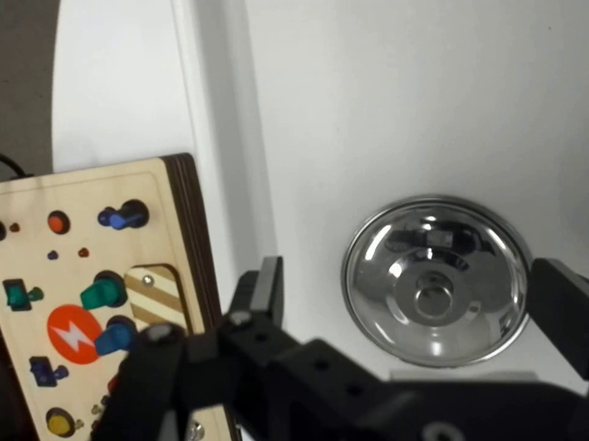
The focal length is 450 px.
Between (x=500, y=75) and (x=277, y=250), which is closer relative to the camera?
(x=500, y=75)

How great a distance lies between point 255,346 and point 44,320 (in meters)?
0.242

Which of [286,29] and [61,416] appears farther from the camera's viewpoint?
[61,416]

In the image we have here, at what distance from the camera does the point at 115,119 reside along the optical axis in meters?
0.270

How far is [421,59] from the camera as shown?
20.1 cm

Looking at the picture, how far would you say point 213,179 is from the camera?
0.228 metres

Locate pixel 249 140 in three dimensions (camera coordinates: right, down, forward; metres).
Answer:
(-0.024, -0.042, 0.239)

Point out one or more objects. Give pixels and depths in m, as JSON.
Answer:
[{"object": "wooden button board", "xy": [80, 293], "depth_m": 0.278}]

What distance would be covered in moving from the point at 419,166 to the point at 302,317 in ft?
0.358

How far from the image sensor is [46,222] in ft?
0.885

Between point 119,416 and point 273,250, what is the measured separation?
0.555ft

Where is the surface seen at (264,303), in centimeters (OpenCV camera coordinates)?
(-0.8, 2.3, 12.6)

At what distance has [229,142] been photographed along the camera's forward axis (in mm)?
233

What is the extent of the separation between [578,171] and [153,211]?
0.681ft

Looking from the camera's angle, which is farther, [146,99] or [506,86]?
[146,99]

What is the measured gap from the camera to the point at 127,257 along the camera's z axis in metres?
0.259

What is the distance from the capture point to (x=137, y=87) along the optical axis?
10.23 inches

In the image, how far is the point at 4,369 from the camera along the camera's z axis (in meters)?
1.374
